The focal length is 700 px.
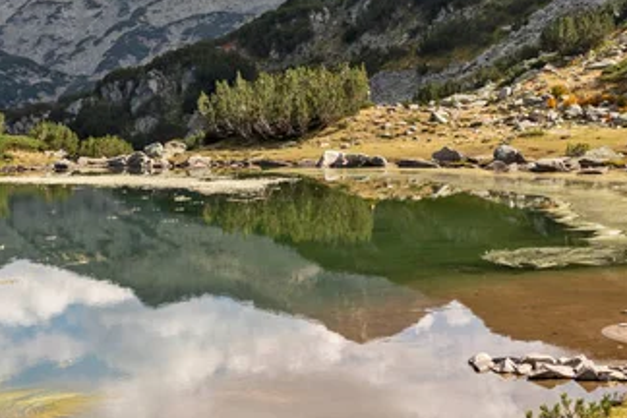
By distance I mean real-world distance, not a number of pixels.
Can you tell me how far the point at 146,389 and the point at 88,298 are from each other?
11.7 m

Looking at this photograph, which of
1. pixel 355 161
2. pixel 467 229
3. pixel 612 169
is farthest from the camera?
pixel 355 161

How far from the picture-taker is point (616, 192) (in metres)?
45.8

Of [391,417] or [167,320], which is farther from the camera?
[167,320]

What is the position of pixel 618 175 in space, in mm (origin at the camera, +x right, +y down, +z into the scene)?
(23428, -2601, 53184)

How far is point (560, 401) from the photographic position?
14582 mm

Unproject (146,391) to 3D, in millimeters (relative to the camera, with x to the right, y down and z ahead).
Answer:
(-3994, 4367, 16997)

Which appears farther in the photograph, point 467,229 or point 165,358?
point 467,229

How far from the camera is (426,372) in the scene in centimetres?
1705

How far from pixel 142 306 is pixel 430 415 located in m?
14.7

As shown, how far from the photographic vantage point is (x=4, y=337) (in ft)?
74.3

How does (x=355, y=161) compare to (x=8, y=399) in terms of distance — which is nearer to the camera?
(x=8, y=399)

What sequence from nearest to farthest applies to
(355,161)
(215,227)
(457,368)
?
(457,368)
(215,227)
(355,161)

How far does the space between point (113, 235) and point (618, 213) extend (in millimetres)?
29450

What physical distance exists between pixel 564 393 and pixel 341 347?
23.5 ft

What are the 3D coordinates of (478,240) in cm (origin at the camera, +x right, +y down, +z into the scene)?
(805, 155, 3390)

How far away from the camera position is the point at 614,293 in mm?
23148

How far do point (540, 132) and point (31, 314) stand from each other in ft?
186

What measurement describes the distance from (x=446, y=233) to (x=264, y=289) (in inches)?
491

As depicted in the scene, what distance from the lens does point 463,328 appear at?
67.4 ft

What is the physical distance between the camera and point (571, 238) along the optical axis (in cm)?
3239

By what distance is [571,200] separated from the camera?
1740 inches

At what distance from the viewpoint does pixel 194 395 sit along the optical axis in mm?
16591
